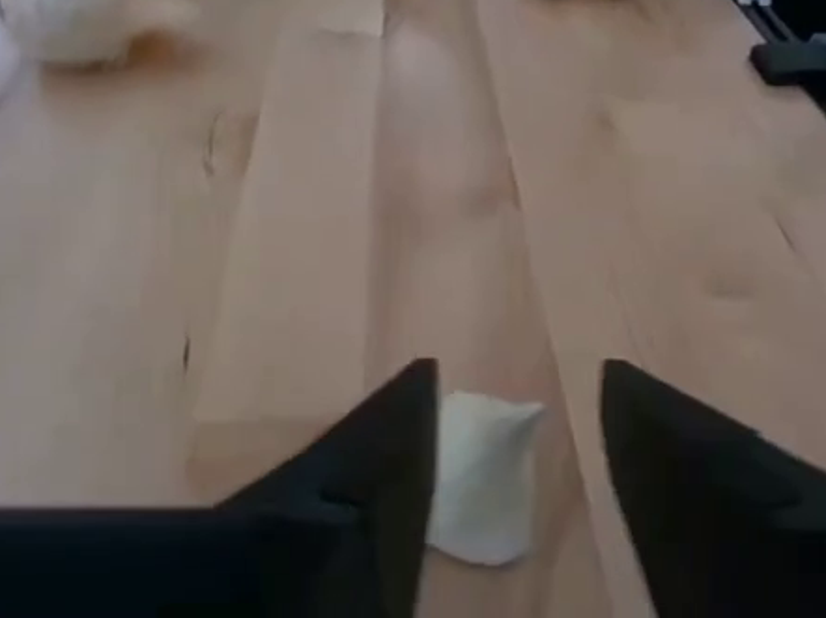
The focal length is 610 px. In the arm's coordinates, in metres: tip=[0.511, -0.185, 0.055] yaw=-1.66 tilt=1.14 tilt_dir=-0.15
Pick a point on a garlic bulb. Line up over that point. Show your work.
Garlic bulb: at (484, 484)
Where the gripper would land: (495, 501)
Gap right in the picture ≈ -0.002 m
Gap up in the picture ≈ 0.004 m
Picture right, in the arm's axes = (cos(yaw), sin(yaw)) = (cos(-1.66), sin(-1.66)) = (-0.089, -0.996)
Picture up, in the arm's axes = (-sin(yaw), cos(yaw)) = (0.996, -0.089)
Move = gap right * picture right + gap up * picture up = -0.002 * (-0.089, -0.996) + 0.004 * (0.996, -0.089) = (0.004, 0.002) m
New position = tip + move = (0.511, -0.185) + (0.004, 0.002) = (0.515, -0.183) m
Length of the move = sqrt(0.004^2 + 0.002^2) = 0.004 m
Lined up before moving (within 0.02 m)? 0.004 < 0.02, so yes
